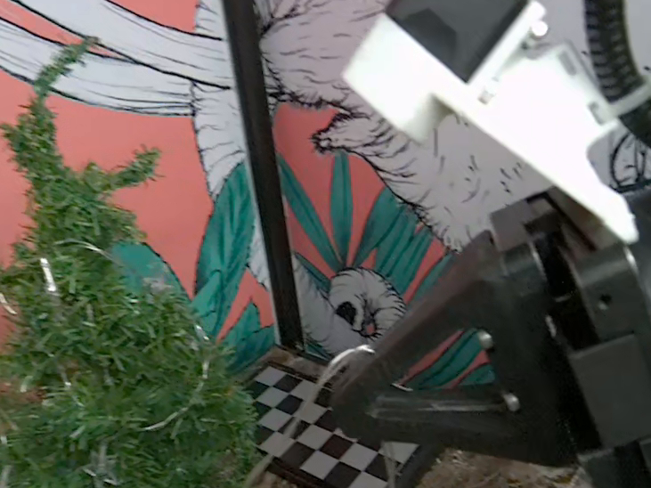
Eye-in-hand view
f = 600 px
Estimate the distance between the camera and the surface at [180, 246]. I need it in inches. About 32.1 inches
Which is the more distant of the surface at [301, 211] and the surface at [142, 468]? The surface at [301, 211]
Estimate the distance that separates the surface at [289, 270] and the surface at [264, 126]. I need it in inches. About 8.3 inches
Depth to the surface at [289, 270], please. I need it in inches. About 37.1 inches
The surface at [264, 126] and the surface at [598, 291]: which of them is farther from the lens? The surface at [264, 126]
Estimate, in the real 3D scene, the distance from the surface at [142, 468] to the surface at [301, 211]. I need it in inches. About 20.2 inches
